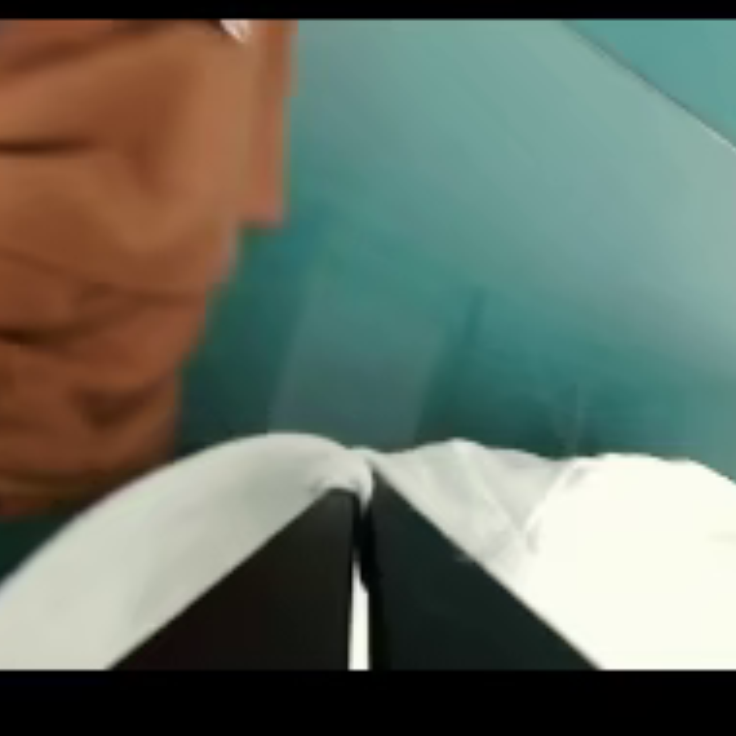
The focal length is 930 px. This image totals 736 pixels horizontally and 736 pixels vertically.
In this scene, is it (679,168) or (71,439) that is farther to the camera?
(679,168)

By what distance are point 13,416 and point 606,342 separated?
23.7 cm

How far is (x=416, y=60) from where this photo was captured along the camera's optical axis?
350 millimetres

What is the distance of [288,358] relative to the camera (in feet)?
1.003

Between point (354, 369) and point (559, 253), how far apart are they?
0.363 feet

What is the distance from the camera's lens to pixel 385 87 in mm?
341

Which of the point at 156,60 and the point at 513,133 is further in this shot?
the point at 513,133

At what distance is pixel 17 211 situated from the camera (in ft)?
0.806

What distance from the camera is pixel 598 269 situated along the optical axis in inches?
15.23

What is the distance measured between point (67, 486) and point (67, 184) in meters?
0.084

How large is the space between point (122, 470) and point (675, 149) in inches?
11.45

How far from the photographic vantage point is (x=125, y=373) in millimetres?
262

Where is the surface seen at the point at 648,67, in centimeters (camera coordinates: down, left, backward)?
(-13.5, -12.6, -41.8)

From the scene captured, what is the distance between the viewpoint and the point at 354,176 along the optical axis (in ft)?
1.080

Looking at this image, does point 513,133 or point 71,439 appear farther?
point 513,133

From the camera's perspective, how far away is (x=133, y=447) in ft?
0.884

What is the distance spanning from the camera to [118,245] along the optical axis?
25.5cm

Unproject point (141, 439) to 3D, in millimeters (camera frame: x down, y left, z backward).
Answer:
(21, 66, -271)

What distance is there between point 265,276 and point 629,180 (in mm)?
185

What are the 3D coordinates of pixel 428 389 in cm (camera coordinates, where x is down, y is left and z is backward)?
(0.8, -2.1, -33.4)

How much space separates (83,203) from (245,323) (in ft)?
0.223
